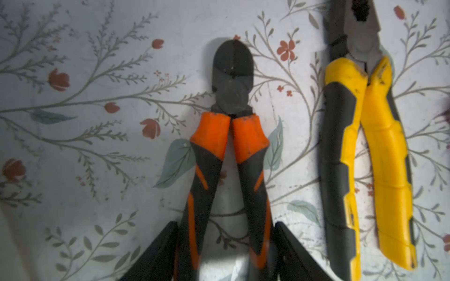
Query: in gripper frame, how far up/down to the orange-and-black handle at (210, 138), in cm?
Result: It's 5.3 cm up.
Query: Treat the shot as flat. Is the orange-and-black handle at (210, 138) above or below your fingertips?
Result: In the shot, the orange-and-black handle at (210, 138) is above the fingertips.
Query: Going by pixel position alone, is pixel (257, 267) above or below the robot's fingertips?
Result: In the 2D image, pixel (257, 267) is below the robot's fingertips.
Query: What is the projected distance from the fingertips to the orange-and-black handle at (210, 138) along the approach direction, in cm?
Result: Still 0.9 cm.
